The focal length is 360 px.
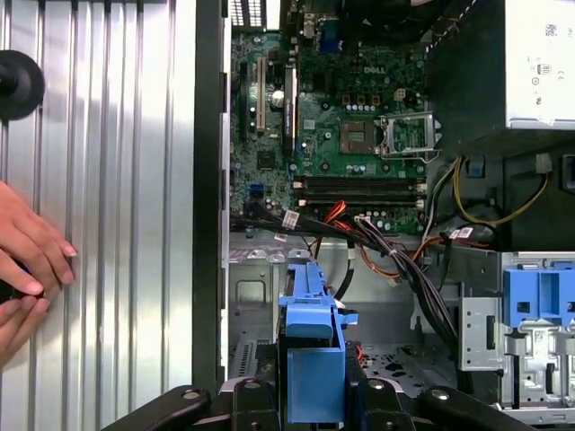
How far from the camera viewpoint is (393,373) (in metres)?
0.39

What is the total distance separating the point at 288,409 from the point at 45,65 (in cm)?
49.7

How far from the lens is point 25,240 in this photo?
0.39 m

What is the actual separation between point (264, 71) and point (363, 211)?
20.2 cm

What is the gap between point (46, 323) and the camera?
1.414 ft

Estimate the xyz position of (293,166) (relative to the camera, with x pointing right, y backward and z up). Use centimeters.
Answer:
(0.9, -42.8, 6.3)

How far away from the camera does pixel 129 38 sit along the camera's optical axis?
43.9cm

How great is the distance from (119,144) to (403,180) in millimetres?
350

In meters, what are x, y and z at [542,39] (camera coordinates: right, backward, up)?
(0.222, -0.305, 0.156)

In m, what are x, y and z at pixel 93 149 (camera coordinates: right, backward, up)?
(-0.236, -0.435, 0.086)

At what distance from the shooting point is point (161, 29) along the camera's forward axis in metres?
0.44

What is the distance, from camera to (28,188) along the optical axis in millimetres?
430

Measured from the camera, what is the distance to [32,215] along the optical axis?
40.9 cm

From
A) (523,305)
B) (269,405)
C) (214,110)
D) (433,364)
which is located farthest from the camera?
(433,364)

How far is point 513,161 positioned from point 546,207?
8.2 centimetres

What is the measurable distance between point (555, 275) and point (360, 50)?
12.45 inches

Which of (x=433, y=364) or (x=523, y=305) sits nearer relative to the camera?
(x=523, y=305)

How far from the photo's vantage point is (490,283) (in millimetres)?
307

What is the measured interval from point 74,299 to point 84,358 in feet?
0.24

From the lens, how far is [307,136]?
430 mm

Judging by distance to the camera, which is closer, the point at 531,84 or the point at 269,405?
the point at 269,405

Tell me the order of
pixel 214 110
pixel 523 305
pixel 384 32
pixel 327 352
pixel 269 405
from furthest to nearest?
pixel 384 32
pixel 523 305
pixel 214 110
pixel 327 352
pixel 269 405

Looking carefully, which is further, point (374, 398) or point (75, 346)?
point (75, 346)
